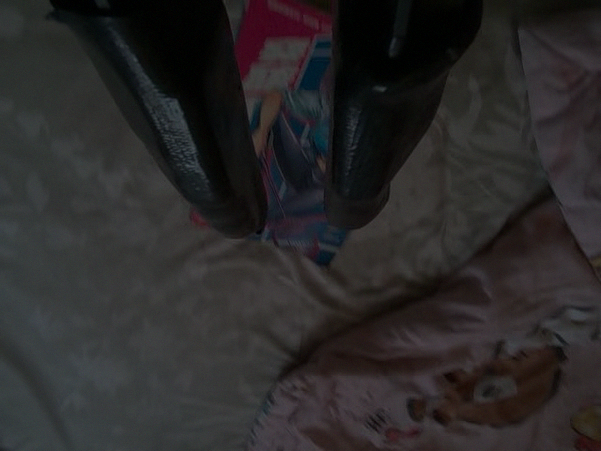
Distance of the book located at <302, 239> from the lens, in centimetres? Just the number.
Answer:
38.0
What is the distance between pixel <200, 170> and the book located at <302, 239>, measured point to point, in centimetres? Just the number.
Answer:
31.6
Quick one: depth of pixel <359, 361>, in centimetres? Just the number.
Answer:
44.1
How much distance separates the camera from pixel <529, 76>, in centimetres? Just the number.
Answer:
28.3
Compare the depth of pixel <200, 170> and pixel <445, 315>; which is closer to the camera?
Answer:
pixel <200, 170>
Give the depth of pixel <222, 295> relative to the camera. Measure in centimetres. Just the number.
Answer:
43.6
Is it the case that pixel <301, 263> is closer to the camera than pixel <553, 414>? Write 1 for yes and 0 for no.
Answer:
1
